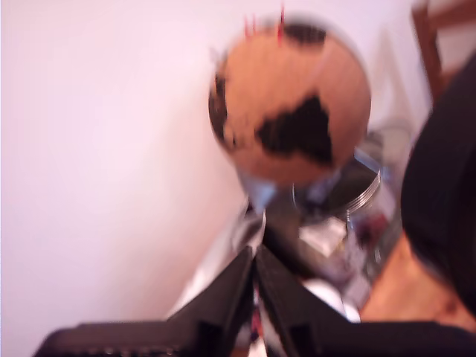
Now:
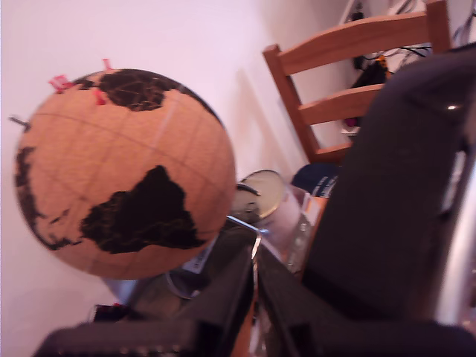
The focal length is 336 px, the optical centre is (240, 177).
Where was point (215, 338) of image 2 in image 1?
on the gripper
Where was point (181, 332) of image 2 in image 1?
on the gripper
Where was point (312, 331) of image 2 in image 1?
on the gripper
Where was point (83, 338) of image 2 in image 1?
on the gripper
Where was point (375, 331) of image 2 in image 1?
on the gripper
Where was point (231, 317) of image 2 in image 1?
on the gripper
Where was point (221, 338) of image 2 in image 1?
on the gripper
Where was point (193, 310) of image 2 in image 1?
on the gripper
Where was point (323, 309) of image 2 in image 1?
on the gripper
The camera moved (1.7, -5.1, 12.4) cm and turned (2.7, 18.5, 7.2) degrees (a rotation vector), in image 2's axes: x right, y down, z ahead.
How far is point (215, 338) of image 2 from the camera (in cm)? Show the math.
Match in image 1: it moves with the camera, so can't triangulate
Depth by eye ≈ 6.8 cm
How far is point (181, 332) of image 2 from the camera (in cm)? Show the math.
Match in image 1: it moves with the camera, so can't triangulate
Depth by eye ≈ 5.6 cm
